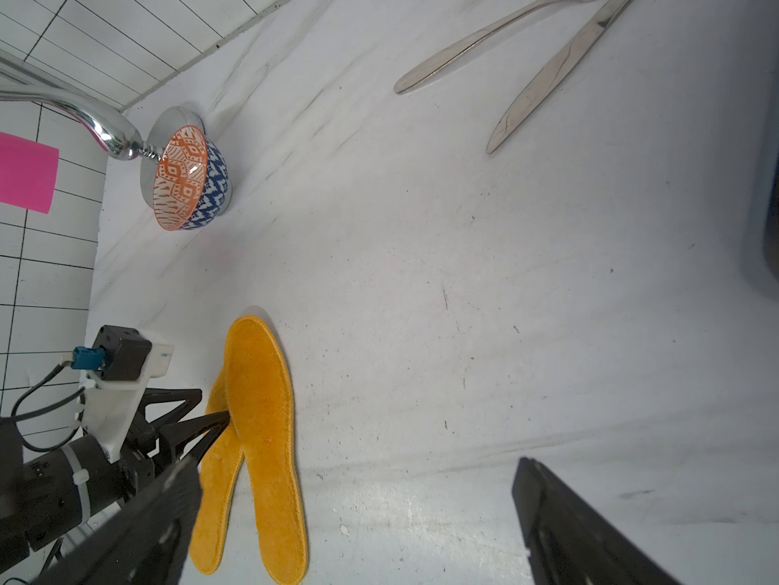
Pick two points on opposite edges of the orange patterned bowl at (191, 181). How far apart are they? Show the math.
Real size: about 12.2 cm
Opposite edges: (174, 134), (200, 227)
Apparent size = sqrt((200 - 174)^2 + (227 - 134)^2) = 97 px
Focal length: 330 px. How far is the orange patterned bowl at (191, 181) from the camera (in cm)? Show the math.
Distance from the camera = focal length * real size / apparent size = 330 * 12.2 / 97 = 41.5 cm
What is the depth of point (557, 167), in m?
0.216
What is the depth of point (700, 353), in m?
0.170
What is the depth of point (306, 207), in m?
0.340
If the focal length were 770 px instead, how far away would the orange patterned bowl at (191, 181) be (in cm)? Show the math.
Distance from the camera = focal length * real size / apparent size = 770 * 12.2 / 97 = 96.8 cm
